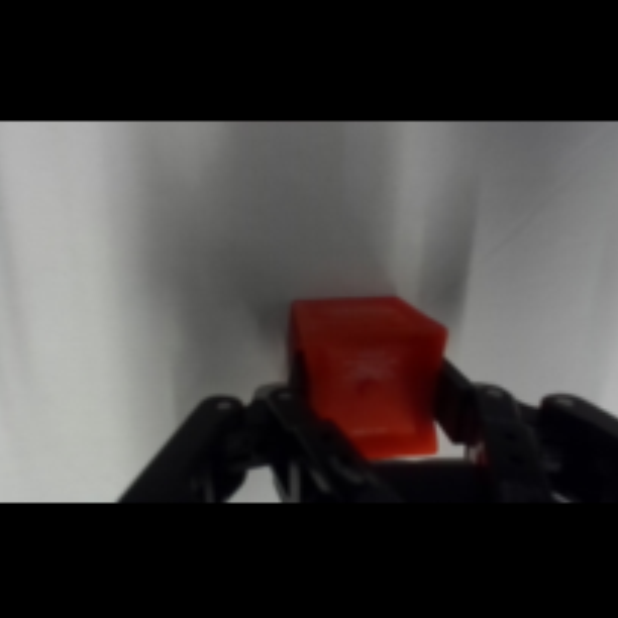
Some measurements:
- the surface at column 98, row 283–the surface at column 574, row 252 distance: 9 inches
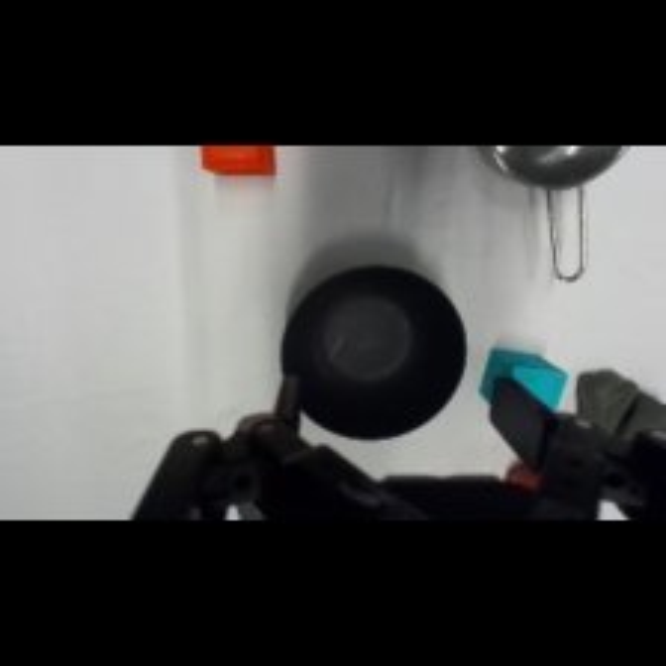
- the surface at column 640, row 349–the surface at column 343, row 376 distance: 13 inches
